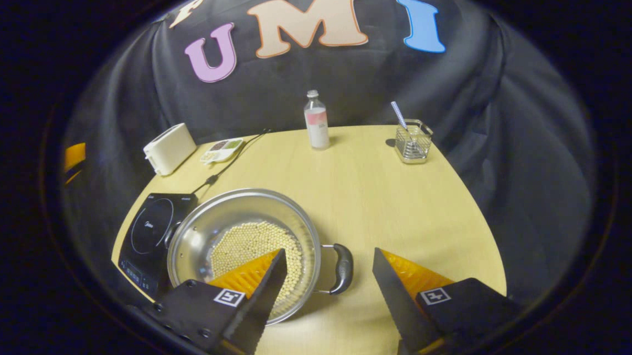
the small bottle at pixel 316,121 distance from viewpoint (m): 0.466
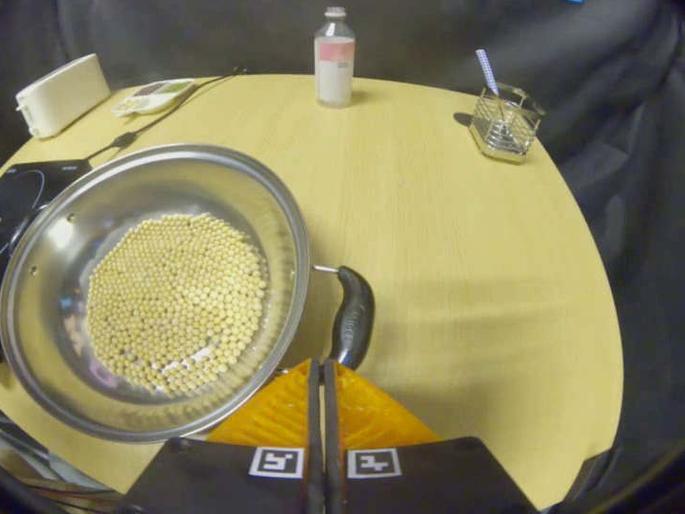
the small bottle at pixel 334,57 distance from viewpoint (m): 0.353
